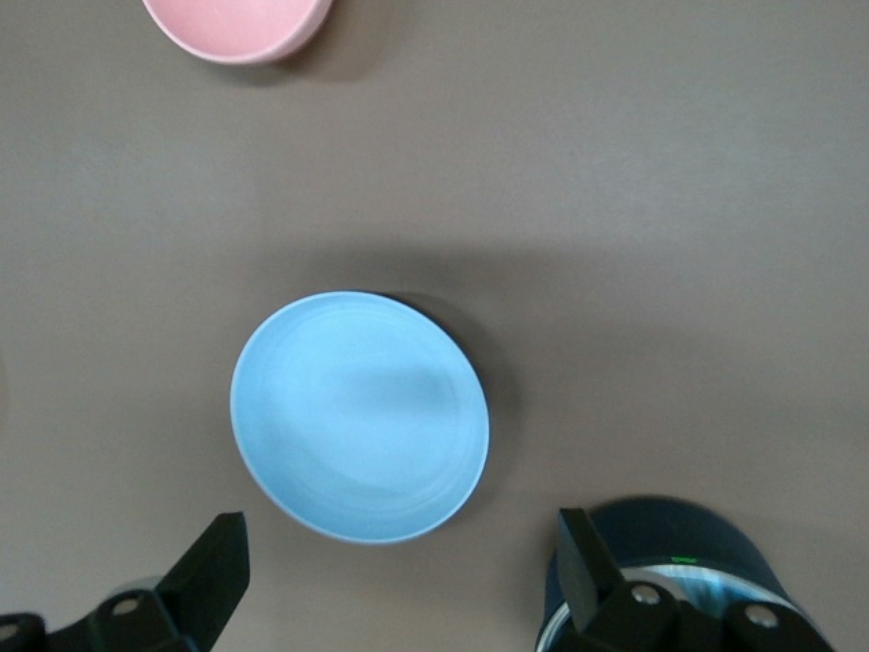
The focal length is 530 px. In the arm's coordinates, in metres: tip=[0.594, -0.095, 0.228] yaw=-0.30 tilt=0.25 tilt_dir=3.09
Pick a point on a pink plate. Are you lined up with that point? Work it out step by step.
Pink plate: at (219, 30)
Where the gripper would land: (496, 355)
Offset right in the image ~ -0.189 m
Offset up in the image ~ 0.227 m
Image right, in the arm's axes = (cos(yaw), sin(yaw)) = (cos(-0.30), sin(-0.30)) = (0.955, -0.296)
Image up, in the arm's axes = (-sin(yaw), cos(yaw)) = (0.296, 0.955)
Move = offset right * image right + offset up * image up = -0.189 * (0.955, -0.296) + 0.227 * (0.296, 0.955) = (-0.113, 0.273) m
Target = tip + move = (0.594, -0.095) + (-0.113, 0.273) = (0.481, 0.178) m
Distance to move = sqrt((-0.113)**2 + 0.273**2) = 0.295 m
Lined up (within 0.02 m)? 0.295 >= 0.02, so no
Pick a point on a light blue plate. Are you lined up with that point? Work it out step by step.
Light blue plate: at (360, 417)
Where the gripper would land: (496, 355)
Offset right in the image ~ -0.107 m
Offset up in the image ~ -0.055 m
Image right, in the arm's axes = (cos(yaw), sin(yaw)) = (cos(-0.30), sin(-0.30)) = (0.955, -0.296)
Image up, in the arm's axes = (-sin(yaw), cos(yaw)) = (0.296, 0.955)
Move = offset right * image right + offset up * image up = -0.107 * (0.955, -0.296) + (-0.055) * (0.296, 0.955) = (-0.118, -0.021) m
Target = tip + move = (0.594, -0.095) + (-0.118, -0.021) = (0.476, -0.116) m
Distance to move = sqrt((-0.118)**2 + (-0.021)**2) = 0.120 m
Lined up (within 0.02 m)? 0.120 >= 0.02, so no
